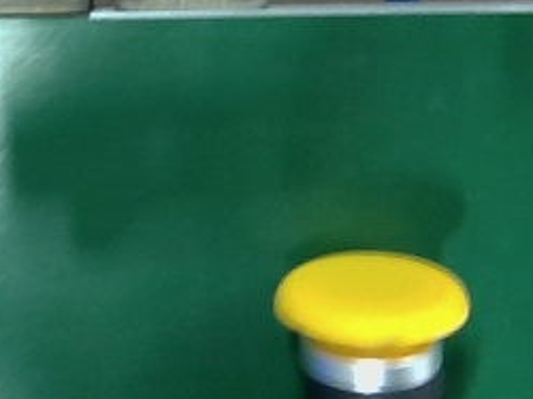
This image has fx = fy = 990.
Q1. The yellow button @ x=352, y=301 — how long is it? (in mm) No need to be exact.
A1. 43 mm

Q2. Set the gripper width for the yellow button @ x=352, y=301: how wide is it? (in mm) No need to be exact.
A2. 23 mm

Q3. please estimate depth for the yellow button @ x=352, y=301
(in mm) No need to be exact.
A3. 219 mm

